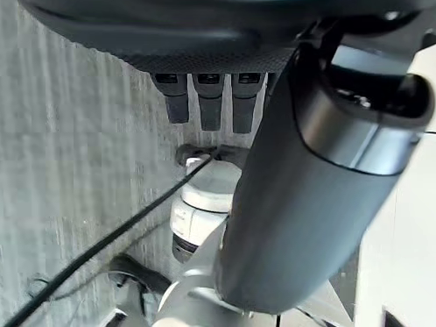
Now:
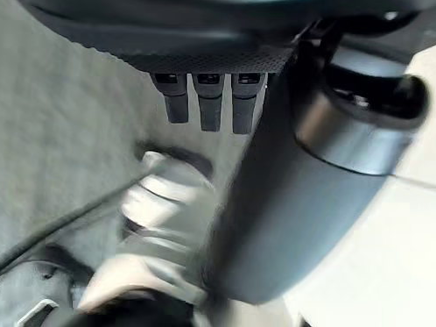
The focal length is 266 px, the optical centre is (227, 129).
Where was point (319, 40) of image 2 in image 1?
on the gripper
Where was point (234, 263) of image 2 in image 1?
moved
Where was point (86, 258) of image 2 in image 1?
[152, 264]
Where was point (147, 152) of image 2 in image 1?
[188, 156]
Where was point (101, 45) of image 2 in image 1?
on the gripper
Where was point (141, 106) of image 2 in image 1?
hidden
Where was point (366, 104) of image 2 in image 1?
on the gripper
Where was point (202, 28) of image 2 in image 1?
on the gripper
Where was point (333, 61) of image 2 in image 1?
on the gripper
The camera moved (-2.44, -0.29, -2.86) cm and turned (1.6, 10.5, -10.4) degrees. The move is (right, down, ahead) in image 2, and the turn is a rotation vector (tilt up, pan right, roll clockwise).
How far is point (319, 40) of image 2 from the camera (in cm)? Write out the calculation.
In image 1: it moves with the camera, so can't triangulate
Depth by eye ≈ 5.8 cm
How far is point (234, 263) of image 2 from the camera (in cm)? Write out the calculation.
In image 1: it moved, so can't triangulate
Depth by eye ≈ 8.7 cm
